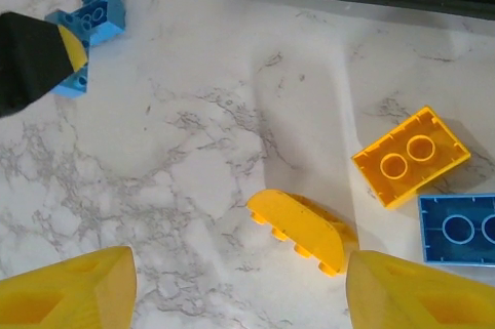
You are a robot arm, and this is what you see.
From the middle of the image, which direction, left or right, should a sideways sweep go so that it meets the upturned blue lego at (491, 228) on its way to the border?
right
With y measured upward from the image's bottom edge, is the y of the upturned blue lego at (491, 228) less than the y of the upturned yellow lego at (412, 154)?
yes
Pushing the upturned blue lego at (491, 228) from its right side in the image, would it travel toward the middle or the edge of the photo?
the middle
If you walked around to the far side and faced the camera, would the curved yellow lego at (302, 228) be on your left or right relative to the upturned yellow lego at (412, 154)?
right
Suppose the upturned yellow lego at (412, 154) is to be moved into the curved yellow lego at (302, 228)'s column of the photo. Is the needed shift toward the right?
no
